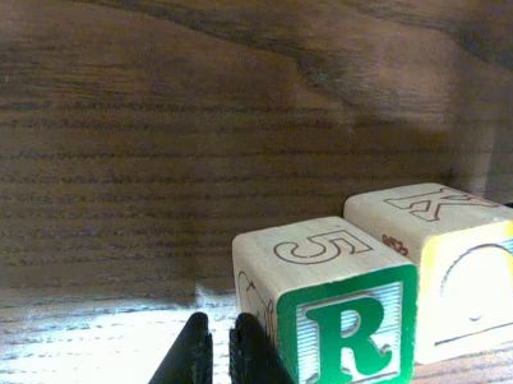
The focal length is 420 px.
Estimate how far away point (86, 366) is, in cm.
10.3
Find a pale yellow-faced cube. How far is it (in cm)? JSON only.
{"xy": [468, 240], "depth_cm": 8.4}
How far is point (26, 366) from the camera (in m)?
0.099
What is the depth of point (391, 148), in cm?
10.8
